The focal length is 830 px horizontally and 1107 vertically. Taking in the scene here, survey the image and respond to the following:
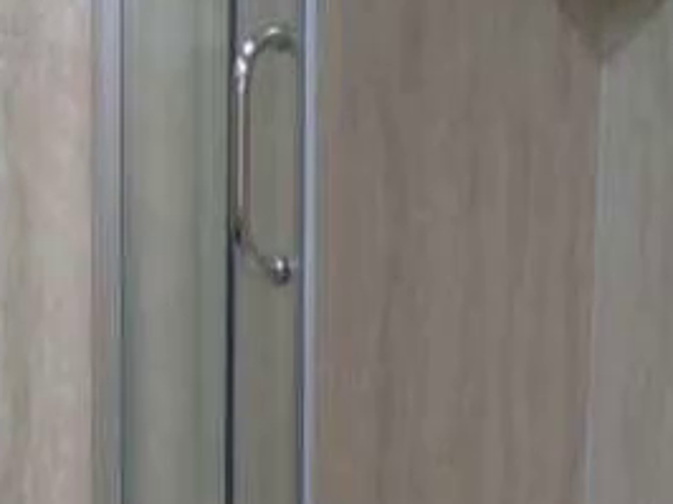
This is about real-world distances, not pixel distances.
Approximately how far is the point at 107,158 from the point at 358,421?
46.2 cm

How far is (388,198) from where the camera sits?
1.256 m

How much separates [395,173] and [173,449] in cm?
45.4

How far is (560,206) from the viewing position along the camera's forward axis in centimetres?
139.7

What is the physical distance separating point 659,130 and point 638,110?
0.055 meters

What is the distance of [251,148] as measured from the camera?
0.687m

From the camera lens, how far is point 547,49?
137.1cm

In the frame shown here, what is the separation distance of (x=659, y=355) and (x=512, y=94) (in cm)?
40.6

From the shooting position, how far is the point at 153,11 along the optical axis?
3.423 feet

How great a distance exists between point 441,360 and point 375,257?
176 millimetres

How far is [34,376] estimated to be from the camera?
3.414 feet

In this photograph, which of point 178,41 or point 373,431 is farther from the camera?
point 373,431

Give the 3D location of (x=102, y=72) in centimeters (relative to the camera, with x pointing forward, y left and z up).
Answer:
(104.7, 27.7, 16.1)

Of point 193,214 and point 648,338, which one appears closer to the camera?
point 193,214

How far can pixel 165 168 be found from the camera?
1.052m

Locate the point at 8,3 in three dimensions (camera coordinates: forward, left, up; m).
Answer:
(1.020, 0.373, 0.214)

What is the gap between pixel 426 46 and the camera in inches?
50.20

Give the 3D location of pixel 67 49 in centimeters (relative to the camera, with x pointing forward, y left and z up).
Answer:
(104.8, 31.7, 18.1)

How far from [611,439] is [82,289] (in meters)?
0.886

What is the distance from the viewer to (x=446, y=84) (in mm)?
1294
